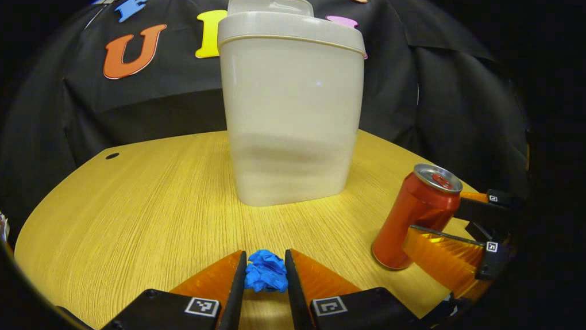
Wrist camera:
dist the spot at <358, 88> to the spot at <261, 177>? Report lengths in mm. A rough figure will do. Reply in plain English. Straight-line distance, the spot at <358, 88> to the spot at <261, 177>: 181 millimeters.
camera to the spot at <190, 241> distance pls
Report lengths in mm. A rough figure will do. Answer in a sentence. The camera sees the spot at <190, 241> at a depth of 170 millimeters.
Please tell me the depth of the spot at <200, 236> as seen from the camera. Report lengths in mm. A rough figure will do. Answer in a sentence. Measured from the camera, the spot at <200, 236> is 179 millimeters away.
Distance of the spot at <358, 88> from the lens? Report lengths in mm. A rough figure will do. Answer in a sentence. The spot at <358, 88> has a depth from the camera of 208 millimeters.
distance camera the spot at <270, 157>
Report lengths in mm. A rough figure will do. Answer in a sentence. The distance from the camera to the spot at <270, 157> is 215 millimeters.
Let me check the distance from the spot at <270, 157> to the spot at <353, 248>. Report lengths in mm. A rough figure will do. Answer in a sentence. distance from the spot at <270, 157> to the spot at <353, 248> is roughly 156 millimeters
